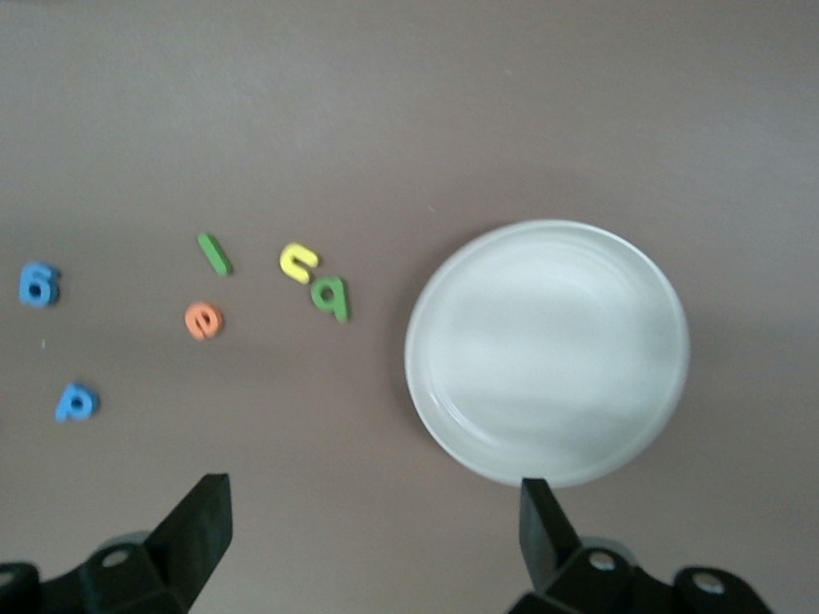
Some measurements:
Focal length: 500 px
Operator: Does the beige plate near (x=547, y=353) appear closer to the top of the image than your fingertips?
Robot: yes
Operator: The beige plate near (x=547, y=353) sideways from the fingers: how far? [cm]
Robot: 11.4 centimeters right
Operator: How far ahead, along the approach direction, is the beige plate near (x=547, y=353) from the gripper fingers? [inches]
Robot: 8.3 inches
